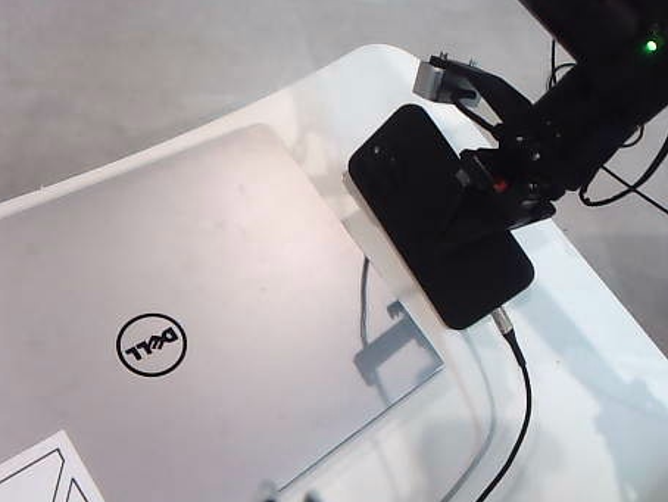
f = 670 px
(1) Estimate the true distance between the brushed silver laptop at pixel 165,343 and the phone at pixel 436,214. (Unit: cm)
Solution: approx. 21.5 centimeters
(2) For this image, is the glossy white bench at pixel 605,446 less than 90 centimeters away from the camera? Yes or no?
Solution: yes
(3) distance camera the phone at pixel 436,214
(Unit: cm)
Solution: approx. 49.4 centimeters
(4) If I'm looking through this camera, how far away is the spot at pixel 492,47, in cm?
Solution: approx. 178.6 centimeters
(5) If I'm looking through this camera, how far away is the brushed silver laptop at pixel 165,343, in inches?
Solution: approx. 16.1 inches
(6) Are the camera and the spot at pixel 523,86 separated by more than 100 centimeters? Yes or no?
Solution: yes
